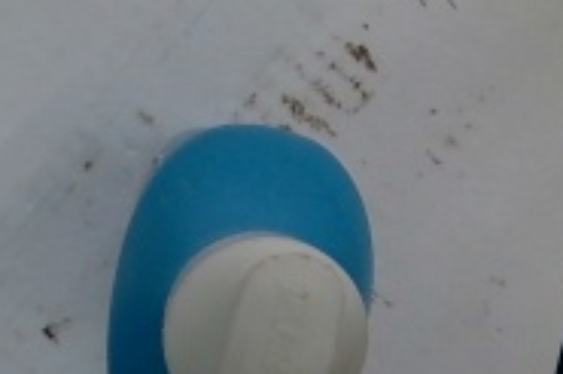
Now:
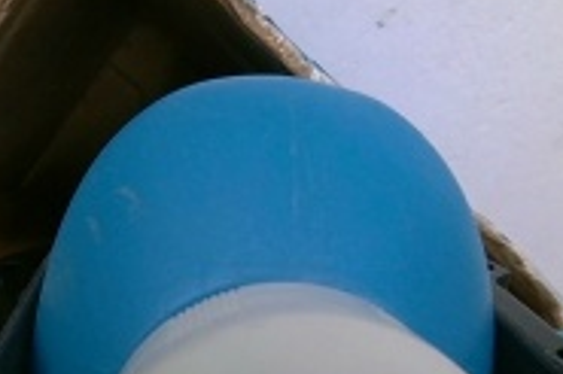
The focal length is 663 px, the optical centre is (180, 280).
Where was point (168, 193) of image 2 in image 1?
moved
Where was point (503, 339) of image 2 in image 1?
on the gripper
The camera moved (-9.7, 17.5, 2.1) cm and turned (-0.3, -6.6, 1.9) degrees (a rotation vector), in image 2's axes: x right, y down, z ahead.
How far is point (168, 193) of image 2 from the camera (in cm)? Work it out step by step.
In image 1: it moved, so can't triangulate
Depth ≈ 8.5 cm
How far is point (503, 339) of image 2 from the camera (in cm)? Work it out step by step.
In image 1: it moves with the camera, so can't triangulate
Depth ≈ 9.3 cm
